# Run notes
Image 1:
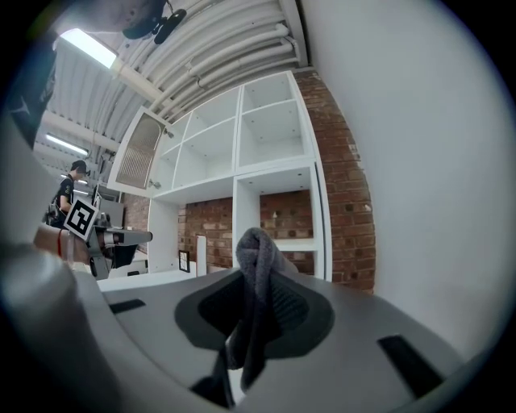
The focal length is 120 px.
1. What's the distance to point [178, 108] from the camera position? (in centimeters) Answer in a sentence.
Its depth is about 117.7 cm.
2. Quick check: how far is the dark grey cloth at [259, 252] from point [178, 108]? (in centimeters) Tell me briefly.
About 203.5 cm, straight-line.
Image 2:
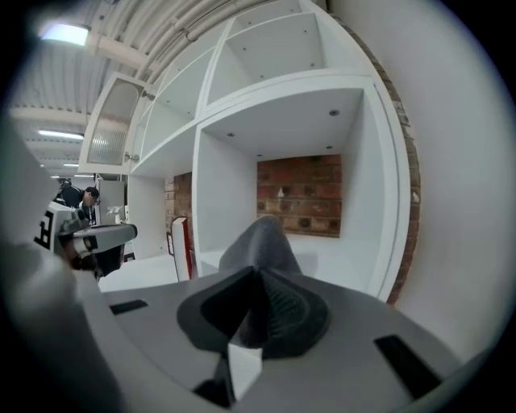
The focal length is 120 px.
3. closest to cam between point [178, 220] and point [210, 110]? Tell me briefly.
Point [210, 110], it seems.
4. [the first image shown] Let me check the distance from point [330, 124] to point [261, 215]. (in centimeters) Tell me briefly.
About 77.1 cm, straight-line.
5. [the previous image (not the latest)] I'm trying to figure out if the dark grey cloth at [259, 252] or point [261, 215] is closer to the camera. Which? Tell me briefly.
The dark grey cloth at [259, 252], it seems.
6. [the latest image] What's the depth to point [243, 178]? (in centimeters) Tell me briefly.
32.4 cm or so.
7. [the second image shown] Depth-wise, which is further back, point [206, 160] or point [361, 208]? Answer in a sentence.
Point [206, 160] is further.
